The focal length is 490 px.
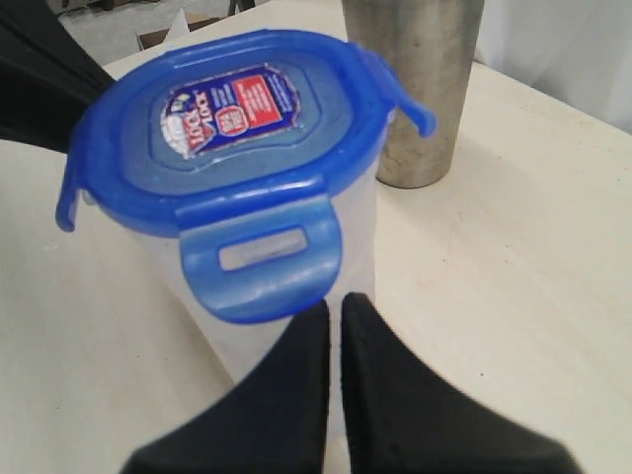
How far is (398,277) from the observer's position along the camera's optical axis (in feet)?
0.947

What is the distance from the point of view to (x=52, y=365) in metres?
0.279

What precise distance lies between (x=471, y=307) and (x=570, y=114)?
0.650 ft

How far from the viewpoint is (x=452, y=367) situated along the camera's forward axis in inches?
9.69

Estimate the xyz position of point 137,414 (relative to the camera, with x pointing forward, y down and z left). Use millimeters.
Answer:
(252, 102, 91)

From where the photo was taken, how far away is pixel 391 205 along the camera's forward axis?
33.1 cm

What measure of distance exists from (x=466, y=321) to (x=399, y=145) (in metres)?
0.114

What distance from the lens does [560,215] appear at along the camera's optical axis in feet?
1.002

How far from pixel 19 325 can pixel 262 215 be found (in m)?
0.267

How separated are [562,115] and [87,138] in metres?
0.354

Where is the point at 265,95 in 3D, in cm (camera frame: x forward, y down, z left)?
(13.1, -3.3, 1.3)

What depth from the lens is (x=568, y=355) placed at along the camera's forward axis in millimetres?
243

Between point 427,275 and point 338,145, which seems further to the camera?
point 427,275

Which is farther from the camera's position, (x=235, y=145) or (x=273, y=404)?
(x=235, y=145)

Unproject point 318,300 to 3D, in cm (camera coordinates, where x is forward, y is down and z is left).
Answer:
(10.9, 1.9, -0.1)

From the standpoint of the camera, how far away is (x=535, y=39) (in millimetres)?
397

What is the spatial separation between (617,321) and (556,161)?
12.8 cm

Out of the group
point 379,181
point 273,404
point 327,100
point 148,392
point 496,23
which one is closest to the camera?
point 273,404

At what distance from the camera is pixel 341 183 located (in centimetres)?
11.3

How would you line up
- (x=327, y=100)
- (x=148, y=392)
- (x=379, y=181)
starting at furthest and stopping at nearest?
(x=379, y=181)
(x=148, y=392)
(x=327, y=100)

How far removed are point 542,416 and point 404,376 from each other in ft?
0.605

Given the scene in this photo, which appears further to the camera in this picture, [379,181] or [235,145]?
[379,181]

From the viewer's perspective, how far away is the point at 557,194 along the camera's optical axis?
31.8cm
